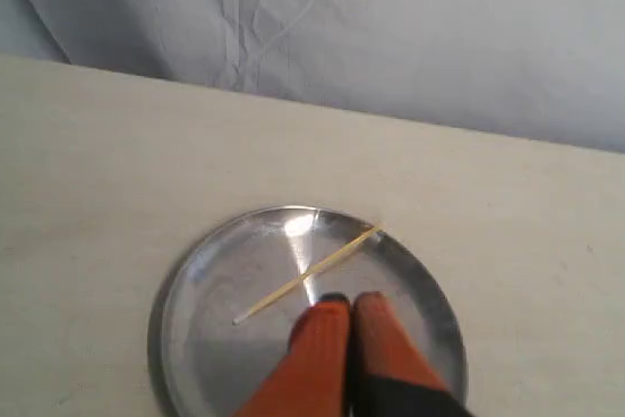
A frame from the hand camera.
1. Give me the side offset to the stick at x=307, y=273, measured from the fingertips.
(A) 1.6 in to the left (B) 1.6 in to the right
A
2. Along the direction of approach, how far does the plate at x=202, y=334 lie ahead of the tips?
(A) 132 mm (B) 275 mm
B
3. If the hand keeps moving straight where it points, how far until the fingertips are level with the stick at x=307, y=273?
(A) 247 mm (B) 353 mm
B
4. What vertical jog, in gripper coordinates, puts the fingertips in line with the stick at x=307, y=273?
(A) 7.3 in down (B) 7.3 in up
A
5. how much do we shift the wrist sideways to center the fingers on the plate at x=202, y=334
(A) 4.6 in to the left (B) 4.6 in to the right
A
